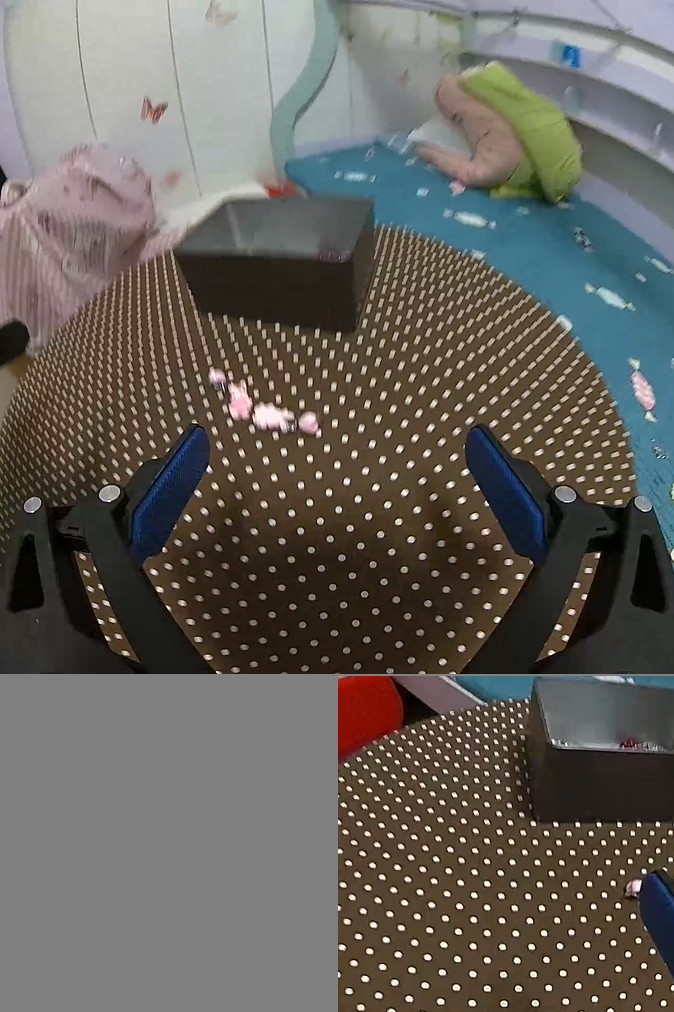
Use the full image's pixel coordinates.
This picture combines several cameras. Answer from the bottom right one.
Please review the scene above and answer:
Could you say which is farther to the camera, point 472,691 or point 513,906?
point 472,691

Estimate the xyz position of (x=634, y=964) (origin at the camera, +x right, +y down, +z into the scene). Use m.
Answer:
(0.075, 0.074, 0.218)

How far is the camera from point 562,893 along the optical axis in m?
0.247

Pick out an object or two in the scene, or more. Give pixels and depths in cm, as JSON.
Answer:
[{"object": "metal box", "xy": [618, 760], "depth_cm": 24.1}]

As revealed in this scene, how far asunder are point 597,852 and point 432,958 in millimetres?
132

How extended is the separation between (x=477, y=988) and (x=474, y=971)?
0.034ft

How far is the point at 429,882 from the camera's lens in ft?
0.797

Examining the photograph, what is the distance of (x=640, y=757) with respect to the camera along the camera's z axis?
9.42 inches

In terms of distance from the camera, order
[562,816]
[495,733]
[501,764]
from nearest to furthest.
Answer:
[562,816], [501,764], [495,733]

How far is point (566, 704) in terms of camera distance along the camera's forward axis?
1.009 ft

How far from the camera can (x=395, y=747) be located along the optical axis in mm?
320

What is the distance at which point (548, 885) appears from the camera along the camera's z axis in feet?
0.819

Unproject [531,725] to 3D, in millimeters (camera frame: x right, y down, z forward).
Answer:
(20, -91, 295)

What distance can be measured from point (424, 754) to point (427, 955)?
6.91 inches

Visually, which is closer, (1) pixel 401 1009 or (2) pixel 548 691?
(1) pixel 401 1009

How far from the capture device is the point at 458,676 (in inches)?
38.59

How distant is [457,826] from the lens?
27.4 centimetres

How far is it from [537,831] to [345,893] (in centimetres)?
13.6
